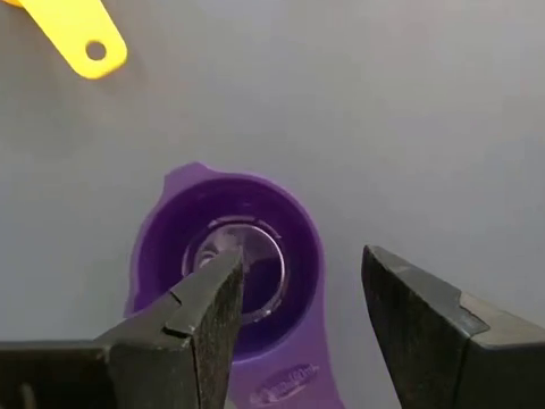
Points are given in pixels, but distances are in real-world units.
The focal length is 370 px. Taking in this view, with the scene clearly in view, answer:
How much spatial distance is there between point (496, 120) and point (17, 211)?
0.897 feet

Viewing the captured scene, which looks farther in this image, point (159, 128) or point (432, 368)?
point (159, 128)

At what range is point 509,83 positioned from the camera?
0.216m

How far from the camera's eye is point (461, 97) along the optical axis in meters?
0.214

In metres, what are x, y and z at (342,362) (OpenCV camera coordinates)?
(0.035, 0.079, 0.184)

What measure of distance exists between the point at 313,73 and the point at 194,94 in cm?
7.1

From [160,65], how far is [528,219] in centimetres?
22.6

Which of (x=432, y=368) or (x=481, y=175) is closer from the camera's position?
(x=432, y=368)

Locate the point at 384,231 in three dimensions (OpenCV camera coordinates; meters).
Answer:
(0.060, 0.014, 0.198)

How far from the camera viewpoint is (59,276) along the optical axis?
0.195 meters

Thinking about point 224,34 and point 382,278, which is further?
point 224,34

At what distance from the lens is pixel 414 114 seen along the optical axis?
21.2 cm

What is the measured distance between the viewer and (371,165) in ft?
0.676

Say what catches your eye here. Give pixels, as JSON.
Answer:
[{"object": "purple cup", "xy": [299, 267]}]

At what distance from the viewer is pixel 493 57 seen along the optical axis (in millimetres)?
220

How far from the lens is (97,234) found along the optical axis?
0.199 meters

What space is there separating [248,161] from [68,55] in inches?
4.15

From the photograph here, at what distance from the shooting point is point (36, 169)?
8.16 inches
